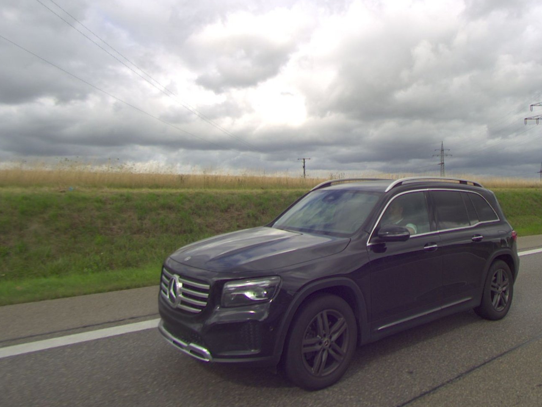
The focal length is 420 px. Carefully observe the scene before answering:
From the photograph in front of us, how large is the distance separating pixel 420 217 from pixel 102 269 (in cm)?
700

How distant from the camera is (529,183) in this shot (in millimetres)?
28666

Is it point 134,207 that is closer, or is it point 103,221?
point 103,221

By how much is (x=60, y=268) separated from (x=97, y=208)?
2.14m

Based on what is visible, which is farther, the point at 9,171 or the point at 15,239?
the point at 9,171

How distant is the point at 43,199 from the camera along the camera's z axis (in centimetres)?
1012

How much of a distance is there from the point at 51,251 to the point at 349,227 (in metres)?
6.44

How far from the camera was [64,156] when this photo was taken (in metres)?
15.8

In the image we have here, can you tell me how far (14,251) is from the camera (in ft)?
28.9

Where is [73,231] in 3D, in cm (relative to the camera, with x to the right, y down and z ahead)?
(-424, 58, 973)

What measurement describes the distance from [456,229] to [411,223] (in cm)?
75

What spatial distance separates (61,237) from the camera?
9.52m

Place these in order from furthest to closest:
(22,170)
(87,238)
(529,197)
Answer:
(529,197), (22,170), (87,238)

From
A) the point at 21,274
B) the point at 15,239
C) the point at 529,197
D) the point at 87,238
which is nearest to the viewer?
the point at 21,274

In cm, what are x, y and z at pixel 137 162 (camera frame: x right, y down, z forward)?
(-465, -143, 1550)

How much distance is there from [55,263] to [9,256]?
2.56 feet

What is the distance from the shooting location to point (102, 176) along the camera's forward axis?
45.9ft

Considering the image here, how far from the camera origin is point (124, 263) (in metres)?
9.30

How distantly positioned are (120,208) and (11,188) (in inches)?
102

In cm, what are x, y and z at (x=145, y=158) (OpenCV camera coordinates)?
(-456, -162, 1605)

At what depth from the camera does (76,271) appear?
862 centimetres

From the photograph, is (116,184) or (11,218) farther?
(116,184)

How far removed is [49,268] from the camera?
862 cm
